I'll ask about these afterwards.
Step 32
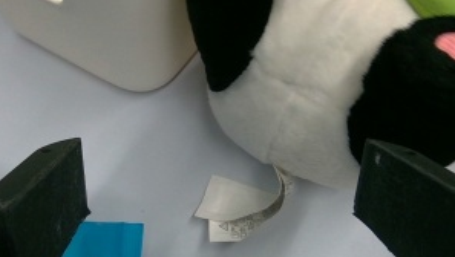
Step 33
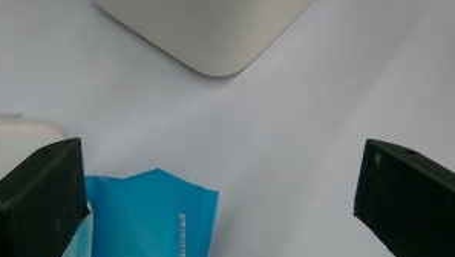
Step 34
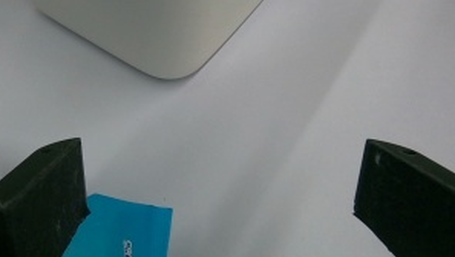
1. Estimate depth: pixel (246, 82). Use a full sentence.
In this image, the depth of pixel (246, 82) is roughly 26.3 cm.
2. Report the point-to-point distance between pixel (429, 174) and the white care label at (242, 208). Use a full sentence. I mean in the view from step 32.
The straight-line distance between pixel (429, 174) and the white care label at (242, 208) is 15.0 cm.
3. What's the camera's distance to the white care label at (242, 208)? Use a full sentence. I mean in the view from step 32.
The distance from the camera to the white care label at (242, 208) is 21.9 cm.
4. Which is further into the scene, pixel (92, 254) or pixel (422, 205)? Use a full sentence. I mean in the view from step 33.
Given pixel (92, 254) and pixel (422, 205), the farther one from the lens is pixel (92, 254).
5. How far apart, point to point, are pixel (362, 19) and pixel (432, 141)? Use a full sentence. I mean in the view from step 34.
The real-world distance between pixel (362, 19) and pixel (432, 141) is approximately 12.6 cm.
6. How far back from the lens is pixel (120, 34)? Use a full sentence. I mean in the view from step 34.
The camera sees pixel (120, 34) at a depth of 21.8 cm.
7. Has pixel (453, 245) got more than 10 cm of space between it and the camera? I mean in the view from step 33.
No
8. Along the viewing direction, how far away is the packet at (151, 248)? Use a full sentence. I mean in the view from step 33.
The depth of the packet at (151, 248) is 14.7 cm.
